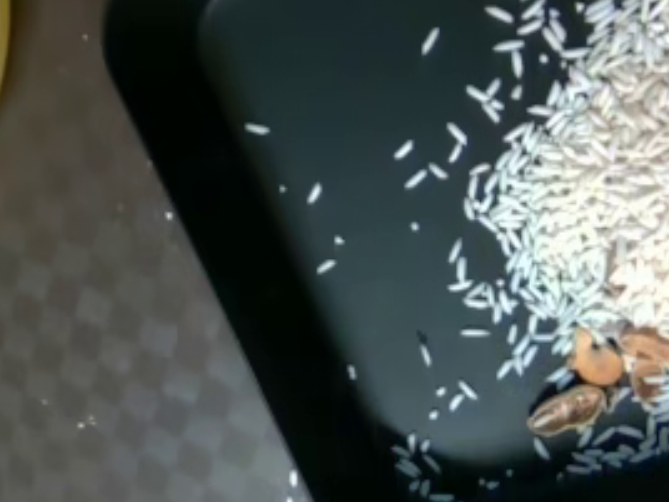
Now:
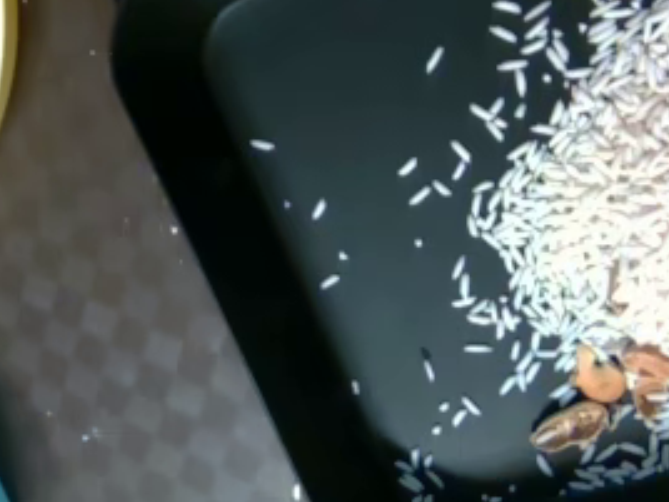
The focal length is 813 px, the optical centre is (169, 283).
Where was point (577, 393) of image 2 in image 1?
[575, 376]
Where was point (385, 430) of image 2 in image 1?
[382, 415]
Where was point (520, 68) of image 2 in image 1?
[516, 49]
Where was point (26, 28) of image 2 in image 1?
[18, 13]
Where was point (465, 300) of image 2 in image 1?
[462, 284]
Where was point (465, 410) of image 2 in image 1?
[462, 395]
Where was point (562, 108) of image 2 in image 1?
[559, 89]
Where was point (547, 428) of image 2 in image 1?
[545, 412]
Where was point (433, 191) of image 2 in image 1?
[429, 173]
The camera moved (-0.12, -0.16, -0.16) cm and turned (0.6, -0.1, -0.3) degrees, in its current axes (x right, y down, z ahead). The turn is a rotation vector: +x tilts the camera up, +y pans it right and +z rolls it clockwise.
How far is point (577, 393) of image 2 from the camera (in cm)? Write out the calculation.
In image 1: (575, 376)
Lens distortion: small
Corrected for the turn = (575, 376) rotated by (-0.6, 0.1, 0.3) degrees = (577, 387)
Shift in y = 387 - 393 = -6 px, too small to triangulate
Depth ~ 21.9 cm
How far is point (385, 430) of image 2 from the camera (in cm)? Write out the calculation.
In image 1: (382, 415)
Lens distortion: small
Corrected for the turn = (382, 415) rotated by (-0.6, 0.1, 0.3) degrees = (383, 425)
Shift in y = 425 - 430 = -5 px, too small to triangulate
Depth ~ 24.5 cm
